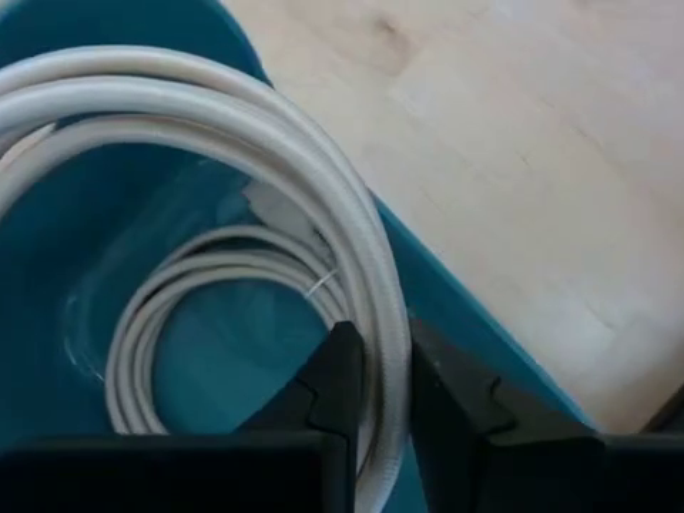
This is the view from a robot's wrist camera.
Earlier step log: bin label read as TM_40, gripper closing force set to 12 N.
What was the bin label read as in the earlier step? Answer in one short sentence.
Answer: The bin label was read as TM_40.
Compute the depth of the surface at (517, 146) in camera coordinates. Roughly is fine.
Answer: roughly 24 cm
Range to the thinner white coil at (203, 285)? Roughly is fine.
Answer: roughly 24 cm
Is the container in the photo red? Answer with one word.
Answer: No
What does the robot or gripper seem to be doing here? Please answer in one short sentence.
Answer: It seems to be picking up or putting down a coiled cable at a blue bin.
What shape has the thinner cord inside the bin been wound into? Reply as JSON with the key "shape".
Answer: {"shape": "round coil"}
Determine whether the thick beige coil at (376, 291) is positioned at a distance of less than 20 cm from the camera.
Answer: yes
